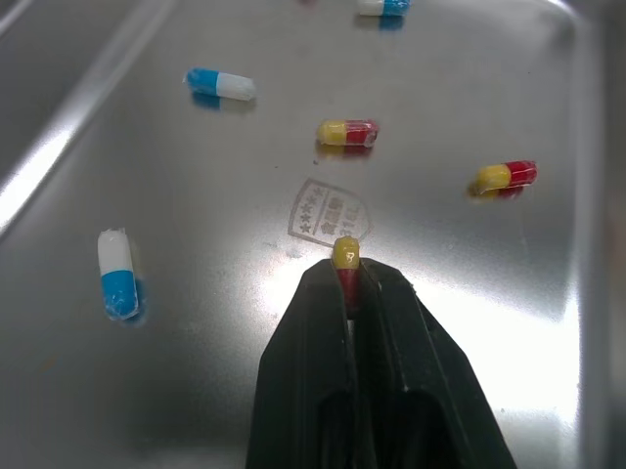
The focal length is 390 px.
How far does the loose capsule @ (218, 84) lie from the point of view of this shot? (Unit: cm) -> Around 12.7 centimeters.
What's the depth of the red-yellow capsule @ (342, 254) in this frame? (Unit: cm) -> Around 10.4 centimeters.
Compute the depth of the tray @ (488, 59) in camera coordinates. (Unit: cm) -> Around 14.7 centimeters.
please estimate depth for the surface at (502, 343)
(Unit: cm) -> Around 10.1 centimeters.
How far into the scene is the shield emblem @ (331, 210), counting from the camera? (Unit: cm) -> Around 11.6 centimeters.
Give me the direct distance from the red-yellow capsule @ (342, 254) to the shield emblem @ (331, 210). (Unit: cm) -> Around 1.8 centimeters.
